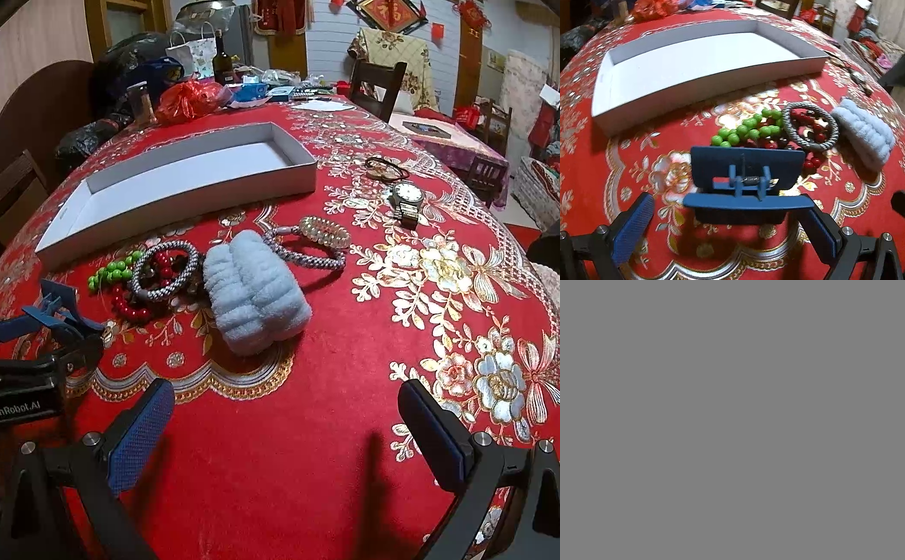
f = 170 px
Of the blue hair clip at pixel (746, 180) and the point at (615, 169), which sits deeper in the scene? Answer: The point at (615, 169).
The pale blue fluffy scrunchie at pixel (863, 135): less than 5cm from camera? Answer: No.
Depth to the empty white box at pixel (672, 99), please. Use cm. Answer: About 15cm.
